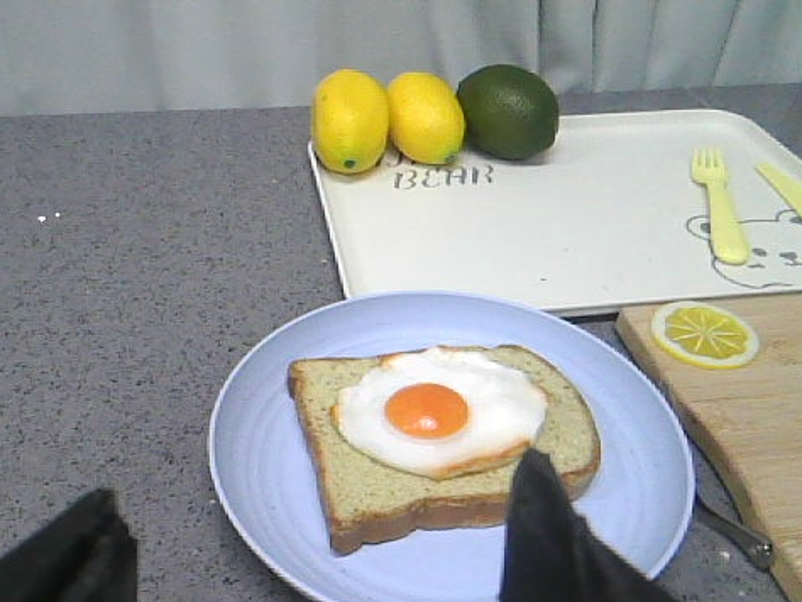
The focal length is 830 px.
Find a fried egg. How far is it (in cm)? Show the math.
Position in the image: (442, 413)
Opposite edges: (357, 383), (532, 441)
Size in pixels = sqrt((532 - 357)**2 + (441 - 383)**2) = 184 px
Real size ~ 9.2 cm
Distance = focal length * real size / size in pixels = 830 * 9.2 / 184 = 41.5 cm
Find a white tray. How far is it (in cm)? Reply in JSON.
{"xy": [584, 229], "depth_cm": 59.1}
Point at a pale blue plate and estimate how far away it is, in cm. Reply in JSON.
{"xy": [423, 587], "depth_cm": 36.3}
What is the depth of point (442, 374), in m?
0.426
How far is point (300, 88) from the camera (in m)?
0.751
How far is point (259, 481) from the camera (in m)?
0.404
